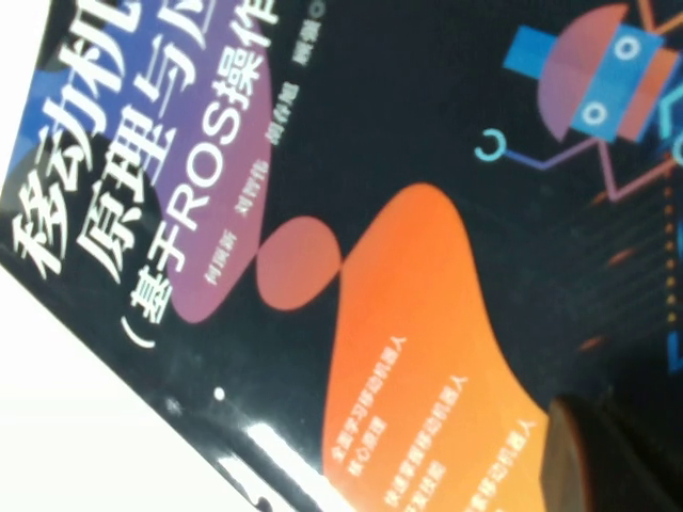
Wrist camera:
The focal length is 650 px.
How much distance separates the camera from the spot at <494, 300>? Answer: about 130mm
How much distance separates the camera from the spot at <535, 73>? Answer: about 127mm
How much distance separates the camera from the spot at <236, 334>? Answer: about 168mm
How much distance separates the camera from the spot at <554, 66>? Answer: about 125mm
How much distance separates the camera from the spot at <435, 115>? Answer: about 138mm
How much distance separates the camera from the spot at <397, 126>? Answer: about 144mm
